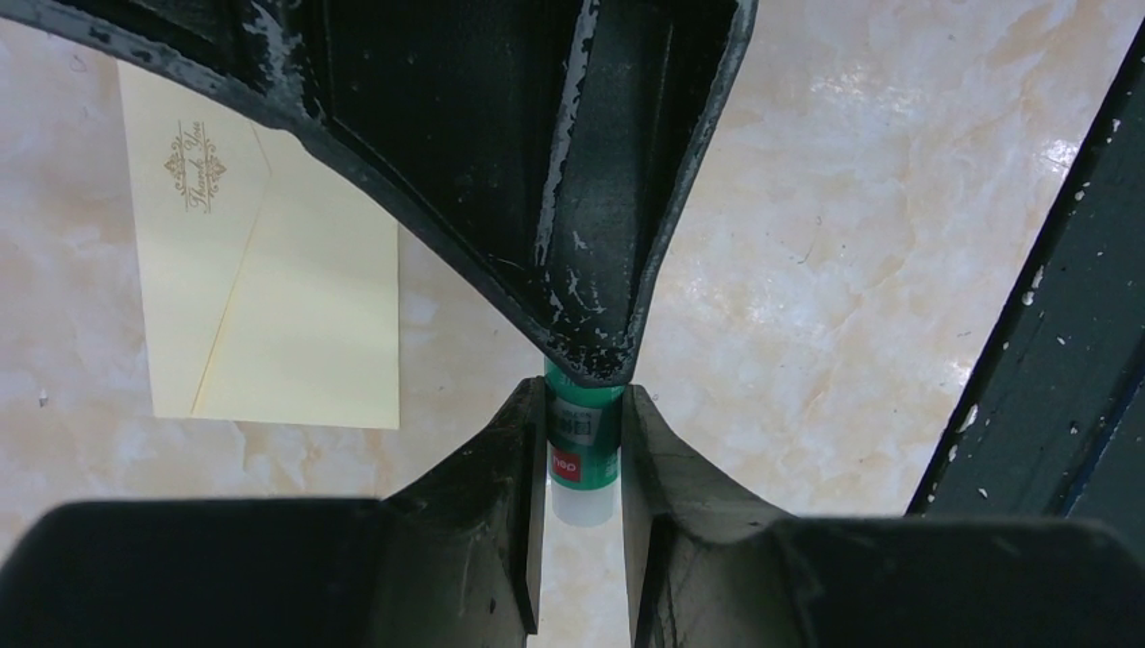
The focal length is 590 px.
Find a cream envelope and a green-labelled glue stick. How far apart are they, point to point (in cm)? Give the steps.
Cream envelope: at (263, 239), depth ≈ 24.4 cm
Green-labelled glue stick: at (582, 424), depth ≈ 13.5 cm
Difference across the image ≈ 14.6 cm
Depth difference = 24.4 - 13.5 = 10.9 cm
Total distance = √(difference across the image² + depth difference²) = √(14.6² + 10.9²) = 18.2 cm
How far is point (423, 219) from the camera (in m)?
0.090
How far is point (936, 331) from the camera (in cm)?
25.7
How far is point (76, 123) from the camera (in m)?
0.234
